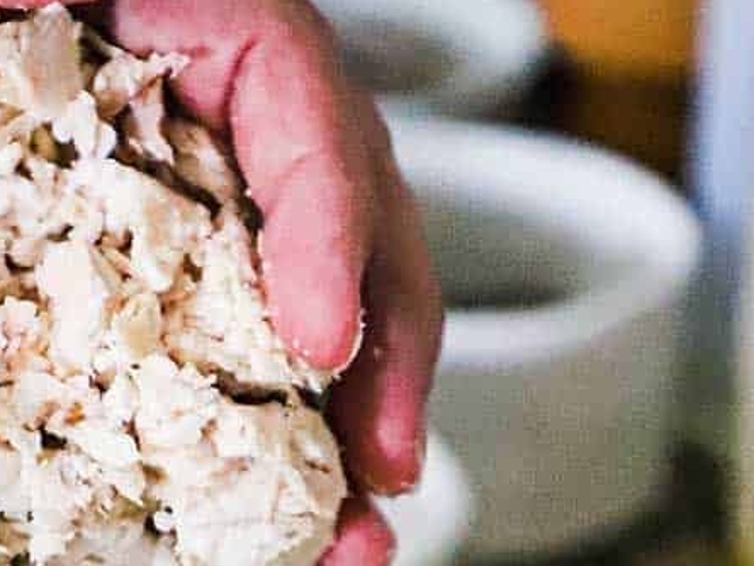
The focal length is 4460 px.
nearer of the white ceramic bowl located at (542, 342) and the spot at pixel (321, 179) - The spot at pixel (321, 179).
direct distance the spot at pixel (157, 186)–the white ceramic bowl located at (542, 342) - 25.5 centimeters.
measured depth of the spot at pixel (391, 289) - 63.1 centimeters.
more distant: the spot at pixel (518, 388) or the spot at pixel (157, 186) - The spot at pixel (518, 388).
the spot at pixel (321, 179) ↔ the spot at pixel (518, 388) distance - 25.1 centimeters.
